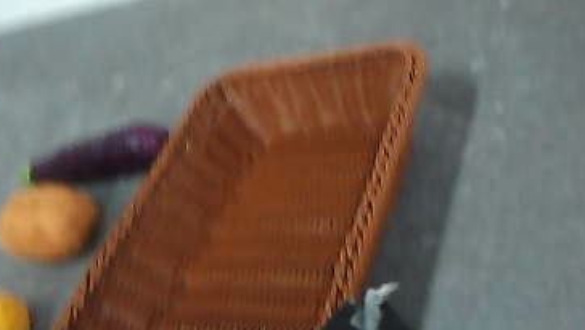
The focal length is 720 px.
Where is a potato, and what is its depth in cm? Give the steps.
Pixel: (49, 219)
Edge pixels: (2, 208), (90, 238)
Apparent size = √((90 - 2)² + (238 - 208)²) = 93 px
Real size ≈ 7.3 cm
Depth = focal length · real size / apparent size = 720 · 7.3 / 93 = 56.5 cm
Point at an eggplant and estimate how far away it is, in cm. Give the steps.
Pixel: (116, 153)
Edge pixels: (91, 139), (103, 177)
Apparent size = √((103 - 91)² + (177 - 139)²) = 40 px
Real size ≈ 3.5 cm
Depth = focal length · real size / apparent size = 720 · 3.5 / 40 = 63.0 cm
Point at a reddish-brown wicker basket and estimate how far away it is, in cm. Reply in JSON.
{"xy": [249, 234], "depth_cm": 51.9}
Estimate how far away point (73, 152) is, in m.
0.63
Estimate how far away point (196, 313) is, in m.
0.48
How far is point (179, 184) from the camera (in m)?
0.52
